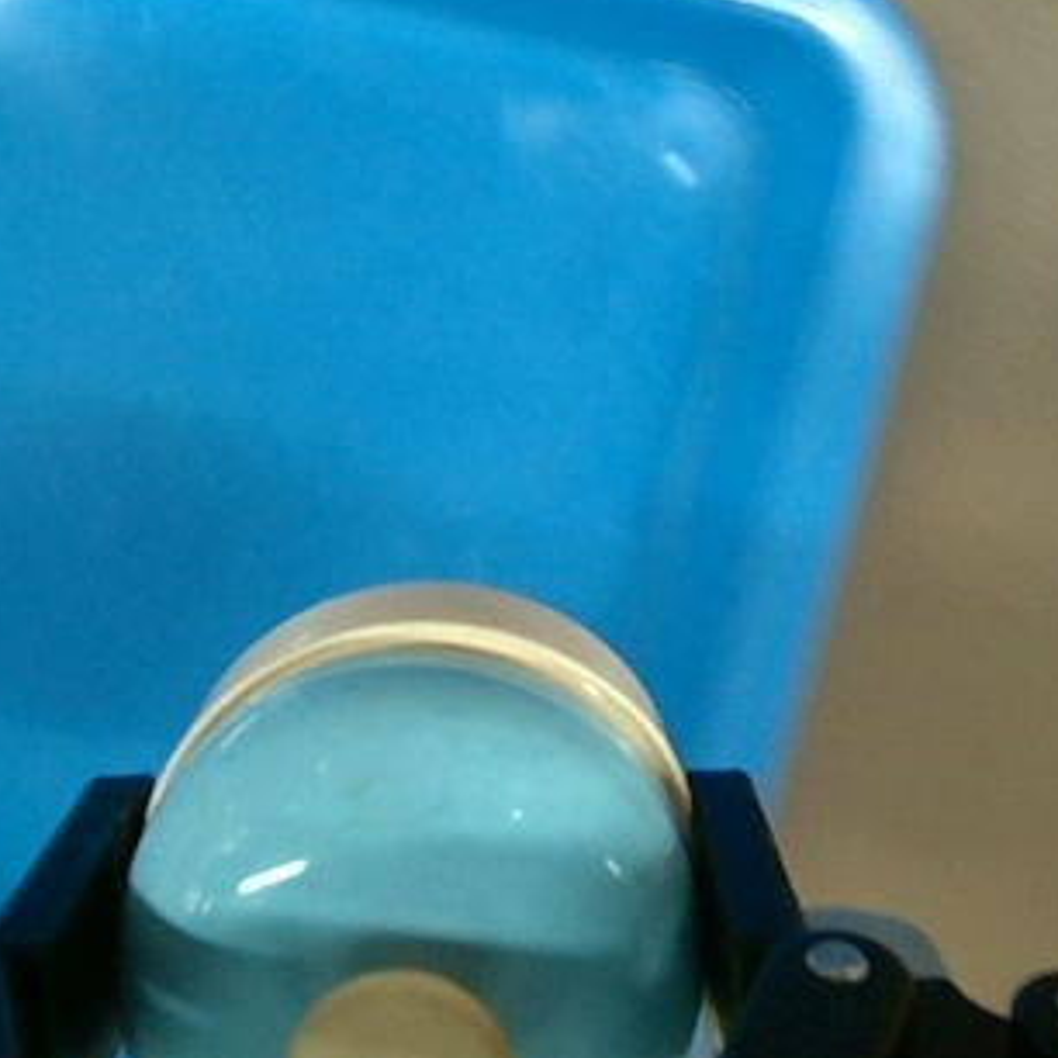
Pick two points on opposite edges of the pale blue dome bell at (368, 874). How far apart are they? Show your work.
Physical span ≈ 5.4 cm
Edges: (129, 874), (689, 874)
Span in pixels = 689 - 129 = 560 px
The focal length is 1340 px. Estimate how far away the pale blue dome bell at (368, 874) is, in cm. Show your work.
Distance = focal length × physical span / span in pixels = 1340 × 5.4 / 560 = 12.9 cm
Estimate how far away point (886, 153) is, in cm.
21.9
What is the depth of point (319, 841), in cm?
12.1
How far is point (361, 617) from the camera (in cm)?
14.5
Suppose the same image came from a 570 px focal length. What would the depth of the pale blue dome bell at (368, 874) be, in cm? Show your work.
Distance = focal length × physical span / span in pixels = 570 × 5.4 / 560 = 5.5 cm
